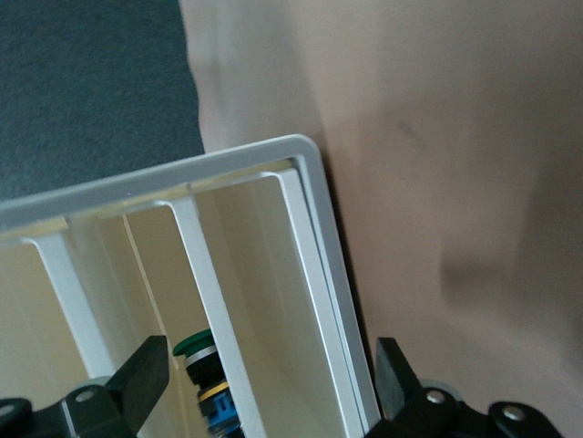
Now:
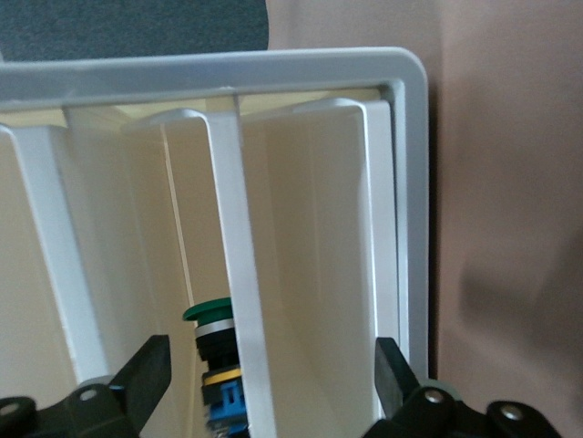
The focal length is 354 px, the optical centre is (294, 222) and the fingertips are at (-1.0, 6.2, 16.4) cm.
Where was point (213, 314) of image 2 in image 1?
[197, 345]
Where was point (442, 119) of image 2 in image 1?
[334, 174]
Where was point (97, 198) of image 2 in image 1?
[93, 273]
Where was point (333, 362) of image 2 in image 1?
[304, 369]
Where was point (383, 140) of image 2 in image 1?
[298, 195]
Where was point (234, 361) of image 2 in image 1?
[221, 377]
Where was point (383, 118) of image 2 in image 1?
[294, 180]
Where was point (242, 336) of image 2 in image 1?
[223, 355]
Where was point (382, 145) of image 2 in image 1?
[297, 199]
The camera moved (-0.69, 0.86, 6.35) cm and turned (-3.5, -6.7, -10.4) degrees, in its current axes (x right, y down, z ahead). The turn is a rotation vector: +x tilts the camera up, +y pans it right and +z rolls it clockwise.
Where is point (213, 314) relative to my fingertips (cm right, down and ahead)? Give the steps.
Match in image 1: (197, 345)
Lens distortion: small, but the shift is too small to rely on once the turn is undone
Depth ≈ 20.3 cm
Right of the camera = (x - centre x) · depth / focal length = (213 - 294) · 20.3 / 354 = -4.6 cm
Down from the camera = (y - centre y) · depth / focal length = (314 - 222) · 20.3 / 354 = 5.3 cm
From the fingertips = (right, down, depth) - fingertips = (-4.6, 5.3, 20.3) - (-1.0, 6.2, 16.4) = (-3.6, -0.9, 3.9) cm
Between the fingers? no
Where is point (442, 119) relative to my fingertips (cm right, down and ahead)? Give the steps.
Match in image 1: (334, 174)
Lens distortion: small
Corrected for the turn = (334, 174) rotated by (3.5, 6.7, 10.4) degrees = (387, 163)
Disparity in x = 387 - 442 = -55 px
Pixels from centre = 387 - 294 = 93 px
Depth = (focal length · move right - pixels from centre · move ahead) / disparity = (354 · (-0.69) - 93 · 6.35) / (-55) = (-244.26 - 590.55) / (-55) = -834.81 / (-55) = 15.2 cm
Right of the camera = (x - centre x) · depth / focal length = (442 - 294) · 15.2 / 354 = 6.4 cm
Down from the camera = (y - centre y) · depth / focal length = (119 - 222) · 15.2 / 354 = -4.4 cm
From the fingertips = (right, down, depth) - fingertips = (6.4, -4.4, 15.2) - (-1.0, 6.2, 16.4) = (7.4, -10.6, -1.2) cm
Between the fingers? no
